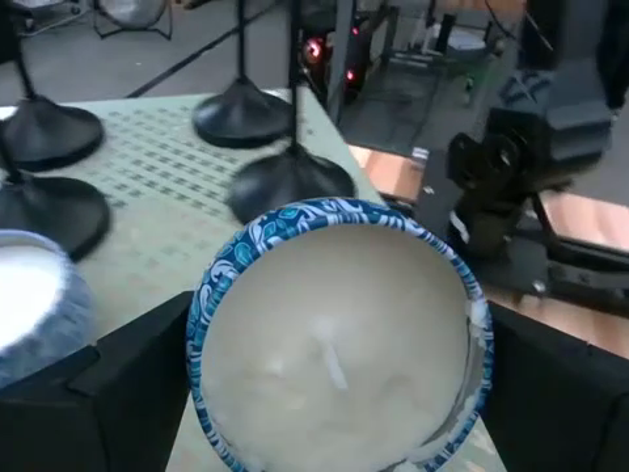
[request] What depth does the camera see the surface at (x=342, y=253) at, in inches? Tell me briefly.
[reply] The estimated depth of the surface at (x=342, y=253) from the camera is 3.4 in.
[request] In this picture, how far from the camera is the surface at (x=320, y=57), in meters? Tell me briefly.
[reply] Relative to the camera, the surface at (x=320, y=57) sits at a depth of 2.164 m.
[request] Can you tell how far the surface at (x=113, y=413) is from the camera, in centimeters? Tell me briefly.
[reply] The distance between the lens and the surface at (x=113, y=413) is 6.1 cm.
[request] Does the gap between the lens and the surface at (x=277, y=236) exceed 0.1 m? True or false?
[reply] false
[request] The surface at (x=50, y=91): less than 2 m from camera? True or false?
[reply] false
